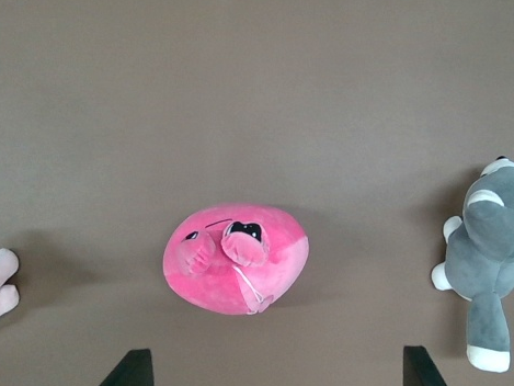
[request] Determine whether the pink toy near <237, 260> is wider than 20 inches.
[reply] No
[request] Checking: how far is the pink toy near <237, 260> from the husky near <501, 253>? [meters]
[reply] 0.321 meters
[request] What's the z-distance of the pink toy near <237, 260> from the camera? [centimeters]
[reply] 46.6 centimeters
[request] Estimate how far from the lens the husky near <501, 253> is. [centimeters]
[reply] 52.1 centimeters
